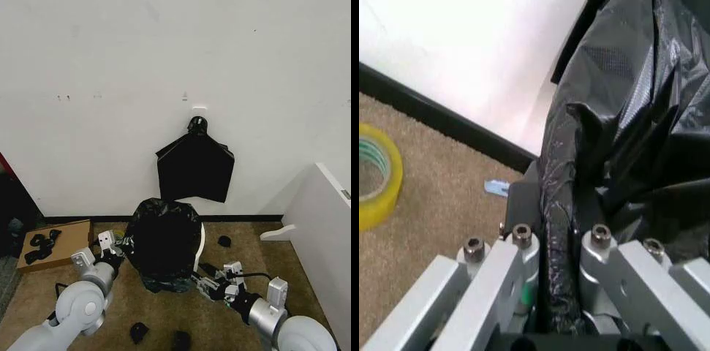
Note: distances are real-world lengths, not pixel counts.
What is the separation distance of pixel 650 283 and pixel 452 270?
2.34 inches

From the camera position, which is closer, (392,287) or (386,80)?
(392,287)

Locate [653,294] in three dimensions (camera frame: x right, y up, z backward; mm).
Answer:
(32, -24, -64)

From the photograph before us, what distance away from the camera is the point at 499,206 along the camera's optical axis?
49.4cm

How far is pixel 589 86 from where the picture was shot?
13.3cm

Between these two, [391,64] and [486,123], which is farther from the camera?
[486,123]

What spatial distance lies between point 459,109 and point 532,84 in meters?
0.148

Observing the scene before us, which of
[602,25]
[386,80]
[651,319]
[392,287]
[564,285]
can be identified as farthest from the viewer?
[386,80]

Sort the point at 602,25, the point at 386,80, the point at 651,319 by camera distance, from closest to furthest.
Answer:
the point at 651,319, the point at 602,25, the point at 386,80

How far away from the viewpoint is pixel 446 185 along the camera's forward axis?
44.3cm

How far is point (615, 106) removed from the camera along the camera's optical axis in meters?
0.132

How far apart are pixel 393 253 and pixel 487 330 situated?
0.358 m

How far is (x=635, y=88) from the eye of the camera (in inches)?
5.33

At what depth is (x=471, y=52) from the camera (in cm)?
38.0

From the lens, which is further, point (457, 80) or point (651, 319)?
point (457, 80)

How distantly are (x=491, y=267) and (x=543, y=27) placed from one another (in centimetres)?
34.0

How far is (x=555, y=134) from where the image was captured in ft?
0.394

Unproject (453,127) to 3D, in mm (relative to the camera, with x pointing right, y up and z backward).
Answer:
(-162, 73, -471)

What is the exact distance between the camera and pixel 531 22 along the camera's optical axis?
35.2cm

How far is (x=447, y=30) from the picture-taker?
1.171 feet

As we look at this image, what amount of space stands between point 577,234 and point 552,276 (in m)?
0.016

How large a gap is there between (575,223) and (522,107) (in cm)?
37.2

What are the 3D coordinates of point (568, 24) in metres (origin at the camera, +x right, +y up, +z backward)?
(0.051, 0.169, -0.355)
